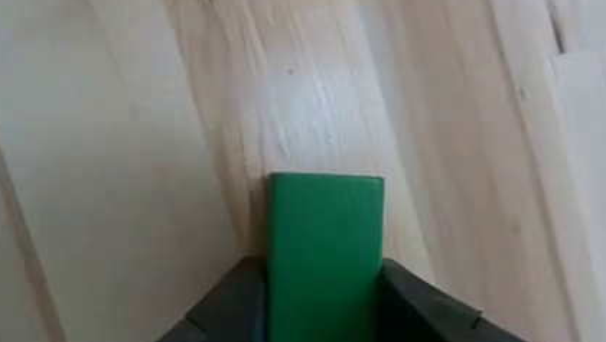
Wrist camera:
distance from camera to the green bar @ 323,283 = 93 millimetres.
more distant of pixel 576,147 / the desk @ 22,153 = Pixel 576,147.
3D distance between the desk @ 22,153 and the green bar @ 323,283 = 71 millimetres.
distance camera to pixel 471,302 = 119 millimetres.
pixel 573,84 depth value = 124 millimetres.
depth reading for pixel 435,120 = 117 millimetres.
